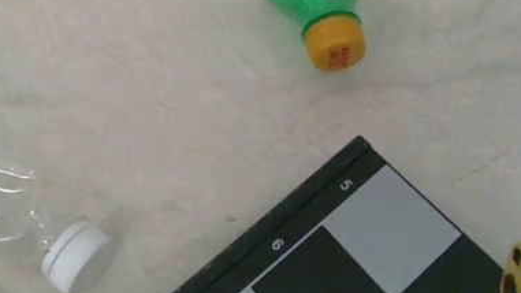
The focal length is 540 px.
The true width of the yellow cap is 3 centimetres.
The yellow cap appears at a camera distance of 27 centimetres.
